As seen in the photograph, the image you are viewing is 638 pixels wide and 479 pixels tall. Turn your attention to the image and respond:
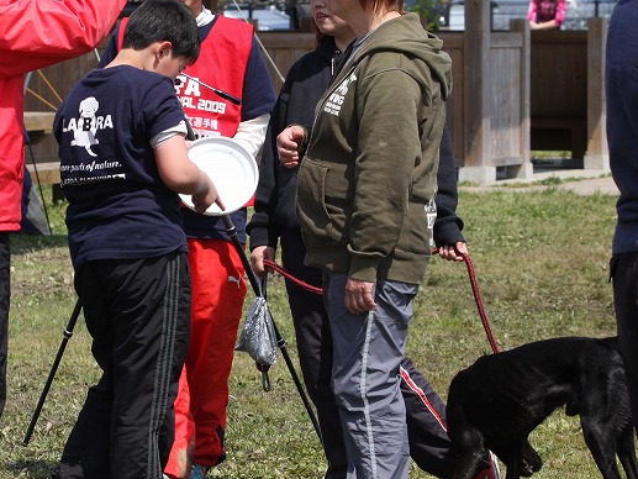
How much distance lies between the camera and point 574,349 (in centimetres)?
1017

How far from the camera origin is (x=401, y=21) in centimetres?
899

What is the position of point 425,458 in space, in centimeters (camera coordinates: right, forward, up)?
(36, 1044, -74)

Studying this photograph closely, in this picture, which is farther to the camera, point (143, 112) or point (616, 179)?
point (143, 112)

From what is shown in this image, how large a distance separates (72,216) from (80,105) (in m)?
0.37

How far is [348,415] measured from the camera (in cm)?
896

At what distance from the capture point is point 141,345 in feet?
30.8

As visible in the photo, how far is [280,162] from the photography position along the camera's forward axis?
34.5ft

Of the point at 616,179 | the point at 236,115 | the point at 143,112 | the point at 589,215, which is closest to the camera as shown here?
the point at 616,179

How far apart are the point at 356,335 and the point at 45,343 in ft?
22.9

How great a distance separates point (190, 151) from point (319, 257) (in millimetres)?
1112

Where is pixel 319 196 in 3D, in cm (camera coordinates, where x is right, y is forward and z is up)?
(0, 888, 12)

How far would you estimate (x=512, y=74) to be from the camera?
28.7m

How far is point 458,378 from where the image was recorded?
33.8 feet

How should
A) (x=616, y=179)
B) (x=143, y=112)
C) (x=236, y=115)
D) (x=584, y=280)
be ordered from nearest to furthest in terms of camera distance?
1. (x=616, y=179)
2. (x=143, y=112)
3. (x=236, y=115)
4. (x=584, y=280)

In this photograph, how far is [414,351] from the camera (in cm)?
1525

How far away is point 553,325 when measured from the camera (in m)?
16.5

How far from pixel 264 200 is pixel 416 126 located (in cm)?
217

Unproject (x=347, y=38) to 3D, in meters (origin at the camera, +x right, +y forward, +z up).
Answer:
(0.09, 10.08, 0.65)

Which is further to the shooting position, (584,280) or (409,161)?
(584,280)

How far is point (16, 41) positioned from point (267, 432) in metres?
4.34

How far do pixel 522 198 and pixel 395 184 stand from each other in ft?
56.9
